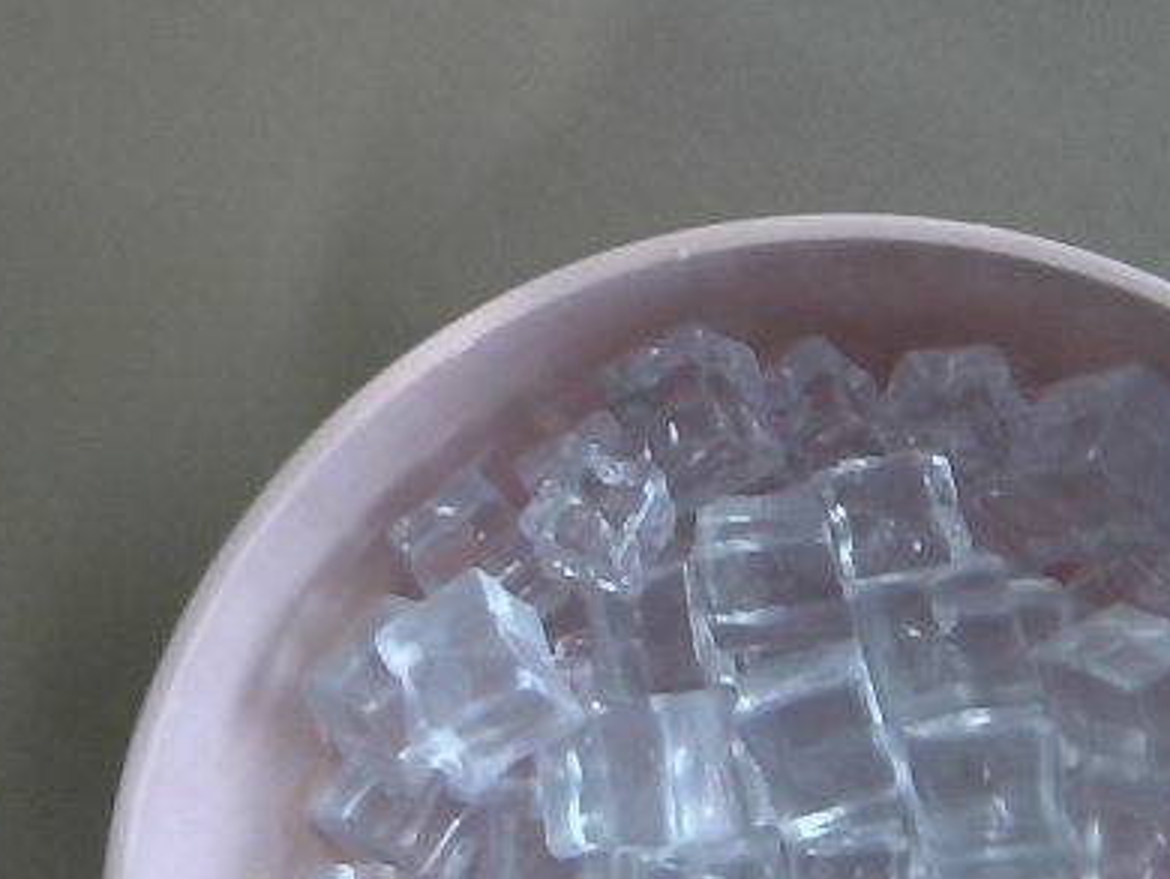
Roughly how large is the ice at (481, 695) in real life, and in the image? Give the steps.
Physical size ≈ 2.8 cm
Endpoints: (425, 600), (518, 757)
Apparent size = √((518 - 425)² + (757 - 600)²) = 182 px
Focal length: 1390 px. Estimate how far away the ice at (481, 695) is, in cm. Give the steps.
Depth = focal length · physical size / apparent size = 1390 · 2.8 / 182 = 21.4 cm
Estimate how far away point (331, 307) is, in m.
0.29
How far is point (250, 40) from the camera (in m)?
0.29
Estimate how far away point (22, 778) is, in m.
0.29
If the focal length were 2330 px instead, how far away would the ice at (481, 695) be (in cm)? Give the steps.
Depth = focal length · physical size / apparent size = 2330 · 2.8 / 182 = 35.8 cm
